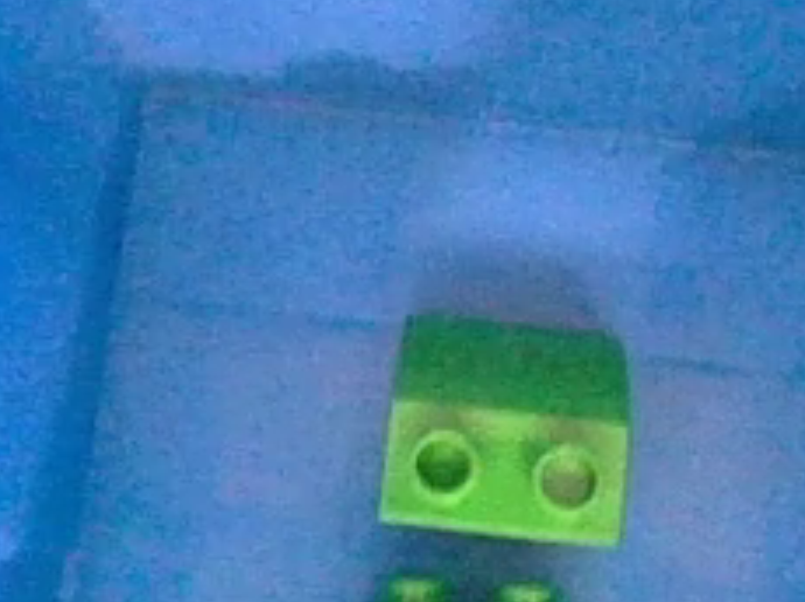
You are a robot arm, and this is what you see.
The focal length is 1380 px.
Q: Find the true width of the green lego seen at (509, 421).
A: Close to 3 cm.
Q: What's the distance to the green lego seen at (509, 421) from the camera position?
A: I'd estimate 18 cm.
